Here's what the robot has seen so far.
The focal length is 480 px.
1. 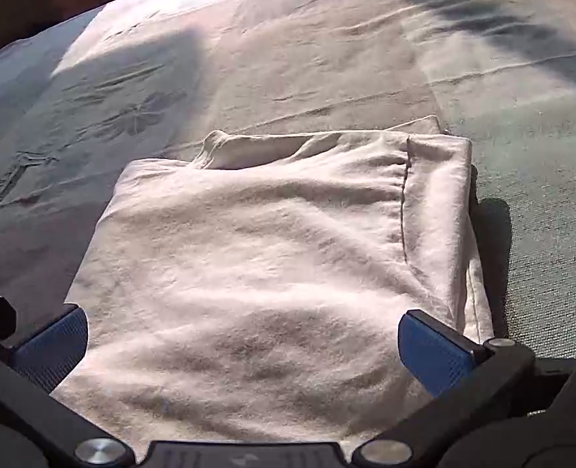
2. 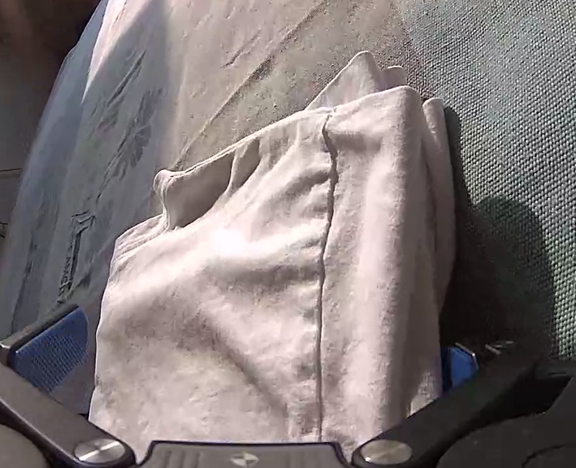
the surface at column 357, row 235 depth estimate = 14.7 centimetres
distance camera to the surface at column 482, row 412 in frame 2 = 7.2 centimetres
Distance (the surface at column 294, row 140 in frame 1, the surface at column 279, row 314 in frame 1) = 14.8 centimetres
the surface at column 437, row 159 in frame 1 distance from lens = 27.3 centimetres
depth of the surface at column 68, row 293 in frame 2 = 50.1 centimetres
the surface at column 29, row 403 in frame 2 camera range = 6.6 centimetres
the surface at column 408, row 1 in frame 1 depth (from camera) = 54.5 centimetres
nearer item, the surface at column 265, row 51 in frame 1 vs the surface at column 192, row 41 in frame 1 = the surface at column 265, row 51 in frame 1
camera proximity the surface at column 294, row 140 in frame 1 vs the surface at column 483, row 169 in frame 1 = the surface at column 483, row 169 in frame 1
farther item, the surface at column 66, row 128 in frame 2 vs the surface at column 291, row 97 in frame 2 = the surface at column 66, row 128 in frame 2
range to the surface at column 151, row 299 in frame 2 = 22.4 centimetres
